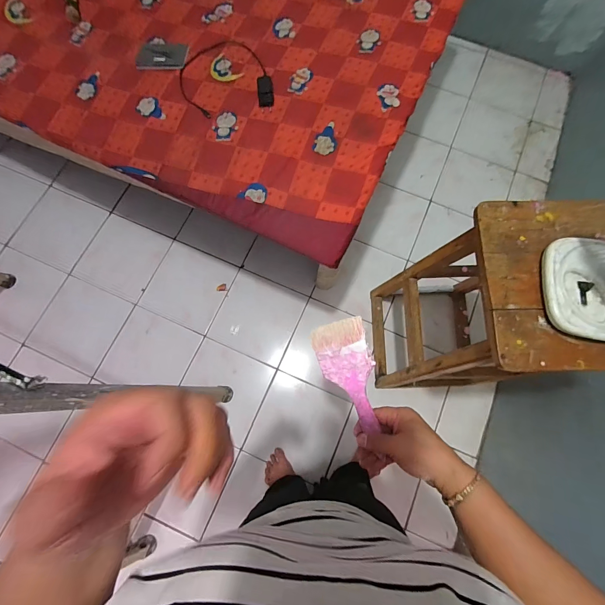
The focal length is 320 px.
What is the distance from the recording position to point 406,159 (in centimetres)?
131.3

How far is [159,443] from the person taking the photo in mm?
154

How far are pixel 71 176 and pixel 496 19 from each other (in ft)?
6.186

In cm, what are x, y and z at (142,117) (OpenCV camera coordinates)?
(-36.3, -42.0, 73.0)

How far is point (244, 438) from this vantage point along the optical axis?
106.4 cm

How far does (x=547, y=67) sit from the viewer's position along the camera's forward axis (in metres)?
1.408

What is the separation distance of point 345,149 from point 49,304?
3.848 feet

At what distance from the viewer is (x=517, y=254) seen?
0.529 meters

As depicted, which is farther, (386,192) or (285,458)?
(386,192)

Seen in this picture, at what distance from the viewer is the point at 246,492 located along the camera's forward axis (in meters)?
1.002

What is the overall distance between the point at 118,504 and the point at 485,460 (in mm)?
1159

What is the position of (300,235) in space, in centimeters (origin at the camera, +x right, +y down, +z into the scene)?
(-0.5, -14.7, 69.8)

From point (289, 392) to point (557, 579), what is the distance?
2.941 feet

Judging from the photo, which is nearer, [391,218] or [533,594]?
[533,594]

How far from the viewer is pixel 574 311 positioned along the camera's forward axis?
478 mm

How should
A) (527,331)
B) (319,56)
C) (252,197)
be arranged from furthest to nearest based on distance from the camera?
(319,56) > (252,197) > (527,331)

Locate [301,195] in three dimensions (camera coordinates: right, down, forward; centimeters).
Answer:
(-0.2, -22.8, 68.7)

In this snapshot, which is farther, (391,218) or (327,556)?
(391,218)

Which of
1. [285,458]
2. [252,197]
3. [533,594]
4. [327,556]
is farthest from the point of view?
[285,458]

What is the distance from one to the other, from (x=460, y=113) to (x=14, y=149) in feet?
6.017

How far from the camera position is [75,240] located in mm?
1236

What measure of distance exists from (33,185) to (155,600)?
1533 millimetres

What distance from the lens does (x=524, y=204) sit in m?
0.546
